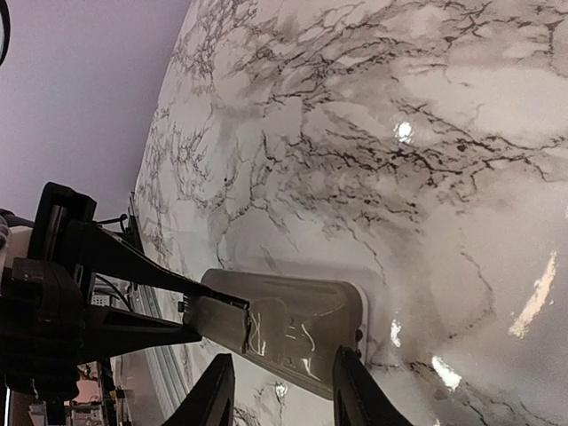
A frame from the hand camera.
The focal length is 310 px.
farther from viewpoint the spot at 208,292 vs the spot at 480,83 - the spot at 208,292
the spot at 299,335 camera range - 114 millimeters
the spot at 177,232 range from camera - 327 millimeters
